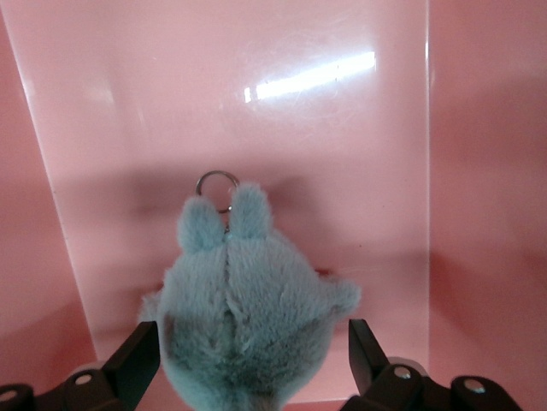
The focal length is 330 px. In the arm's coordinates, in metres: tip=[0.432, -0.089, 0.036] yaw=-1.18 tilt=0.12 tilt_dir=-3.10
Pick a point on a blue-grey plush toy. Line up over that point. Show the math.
Blue-grey plush toy: pixel (249, 325)
Where the gripper would land: (253, 327)
Offset right in the picture ≈ 0.001 m
Offset up in the picture ≈ 0.017 m
Picture right, in the arm's axes = (cos(yaw), sin(yaw)) = (cos(-1.18), sin(-1.18)) = (0.381, -0.925)
Picture up, in the arm's axes = (-sin(yaw), cos(yaw)) = (0.925, 0.381)
Move = offset right * picture right + offset up * picture up = 0.001 * (0.381, -0.925) + 0.017 * (0.925, 0.381) = (0.016, 0.006) m
Target = tip + move = (0.432, -0.089) + (0.016, 0.006) = (0.448, -0.083) m
Distance to move = sqrt(0.016^2 + 0.006^2) = 0.017 m
Lined up to begin with (within 0.02 m)? 0.017 < 0.02, so yes
